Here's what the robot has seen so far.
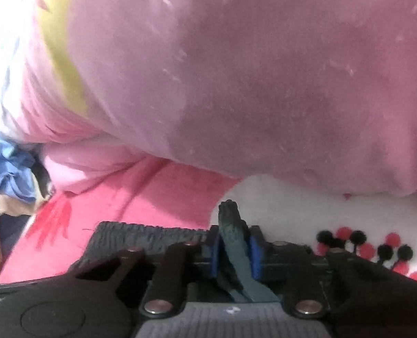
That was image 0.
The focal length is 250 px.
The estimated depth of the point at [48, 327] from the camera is 1.7 inches.
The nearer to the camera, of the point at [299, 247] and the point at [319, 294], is the point at [319, 294].
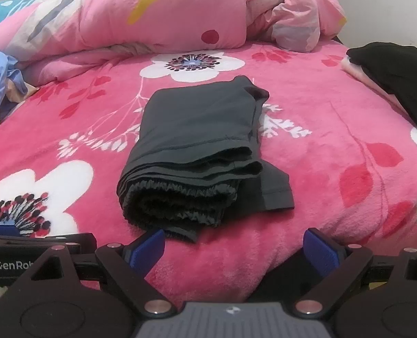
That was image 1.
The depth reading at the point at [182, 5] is 20.5 inches.
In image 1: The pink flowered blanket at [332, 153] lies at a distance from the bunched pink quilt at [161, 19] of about 20.5 inches.
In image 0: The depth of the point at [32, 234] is 13.3 inches.
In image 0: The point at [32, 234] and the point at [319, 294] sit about 17.0 inches from each other.
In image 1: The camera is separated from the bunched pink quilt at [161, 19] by 21.5 inches.
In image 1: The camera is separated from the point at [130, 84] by 20.0 inches.
